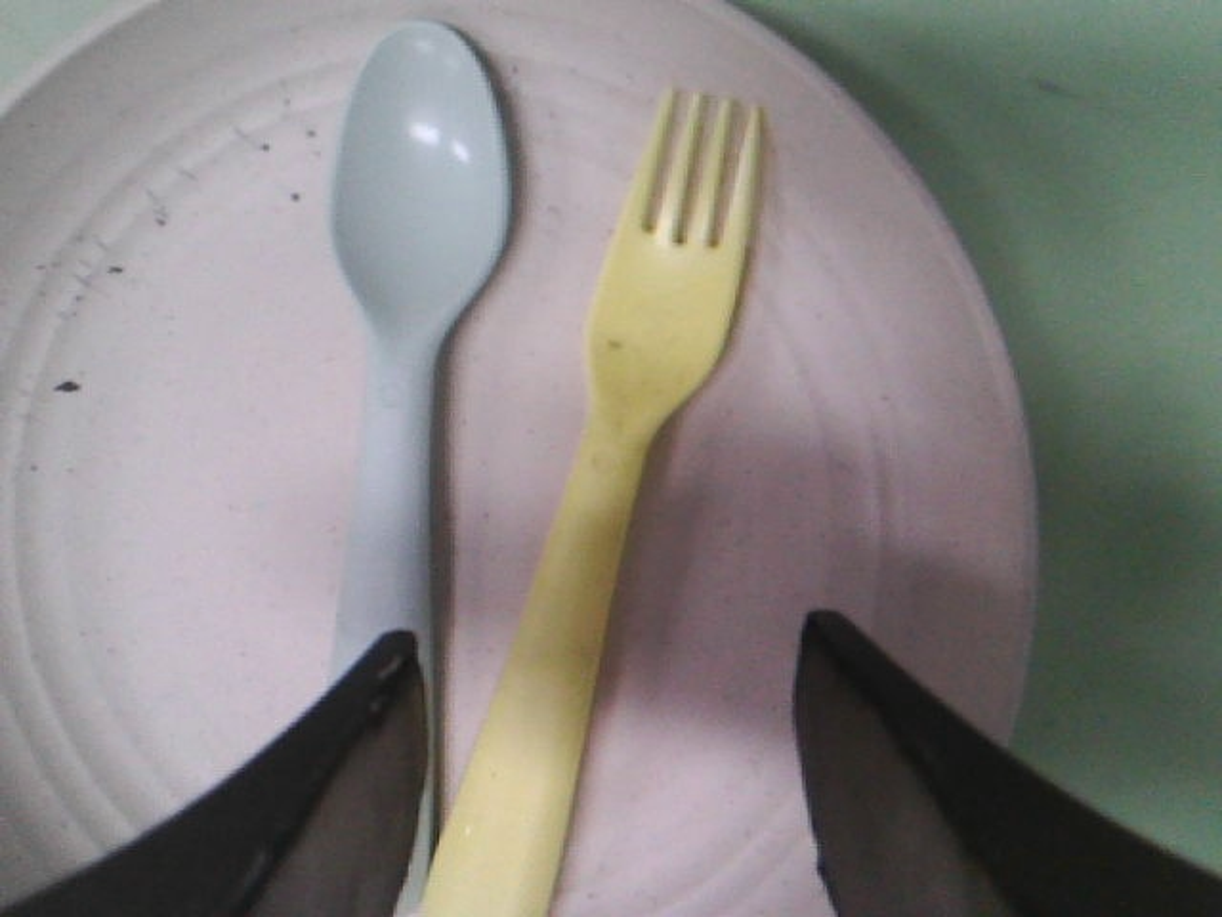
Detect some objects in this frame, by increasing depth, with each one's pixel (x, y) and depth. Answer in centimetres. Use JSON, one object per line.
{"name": "gray plastic spoon", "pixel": [421, 205], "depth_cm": 16.9}
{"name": "yellow plastic fork", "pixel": [661, 319], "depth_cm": 17.0}
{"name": "pink speckled plate", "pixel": [182, 362], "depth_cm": 18.0}

